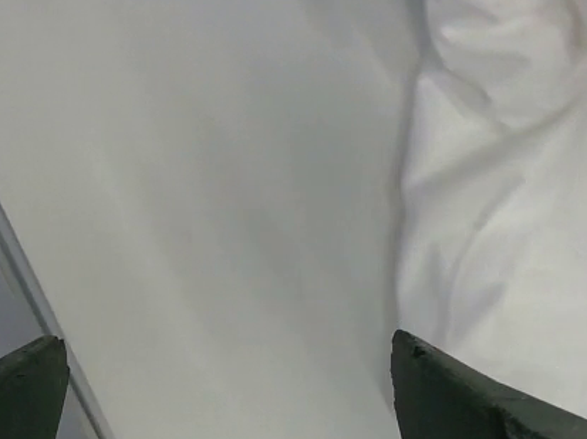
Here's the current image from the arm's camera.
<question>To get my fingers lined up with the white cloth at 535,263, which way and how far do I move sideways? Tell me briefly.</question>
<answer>Approximately 170mm to the right.</answer>
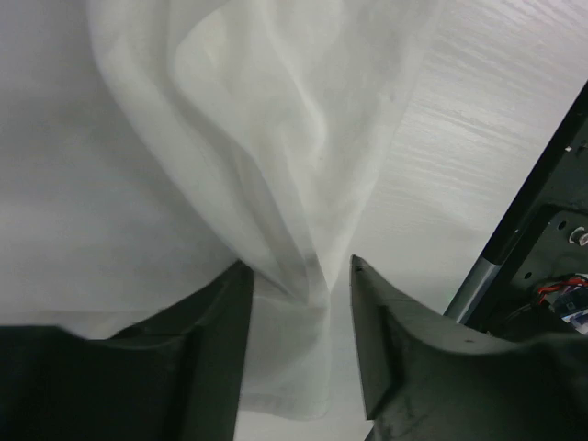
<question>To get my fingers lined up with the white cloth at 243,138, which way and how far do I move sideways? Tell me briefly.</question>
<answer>Approximately 20mm to the left.</answer>
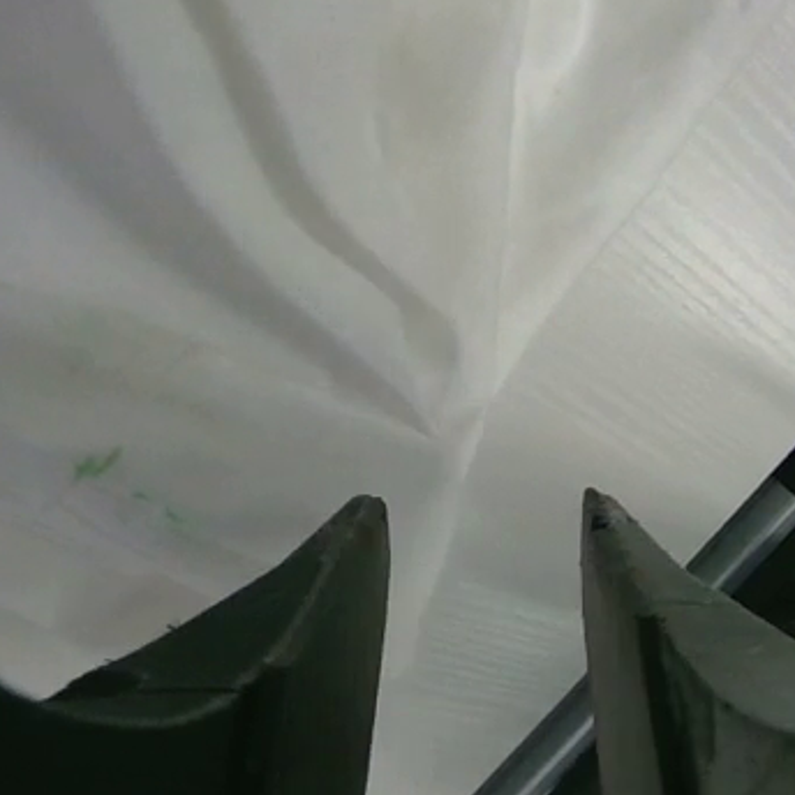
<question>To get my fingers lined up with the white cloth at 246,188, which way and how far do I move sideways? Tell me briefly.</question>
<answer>Approximately 42mm to the left.</answer>
